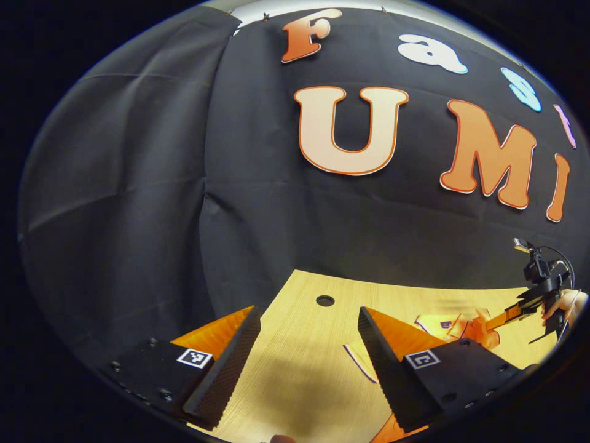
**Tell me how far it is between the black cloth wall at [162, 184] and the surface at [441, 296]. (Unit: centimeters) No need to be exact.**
Around 94 centimeters, point to point.

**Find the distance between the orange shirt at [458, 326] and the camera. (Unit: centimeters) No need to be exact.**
Around 32 centimeters.

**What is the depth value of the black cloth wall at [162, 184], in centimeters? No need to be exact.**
Looks like 44 centimeters.

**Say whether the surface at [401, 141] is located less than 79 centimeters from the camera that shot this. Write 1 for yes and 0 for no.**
1

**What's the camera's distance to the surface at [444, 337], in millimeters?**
It's 302 millimeters away.

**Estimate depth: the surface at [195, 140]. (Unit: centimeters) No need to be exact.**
It's about 50 centimeters away.

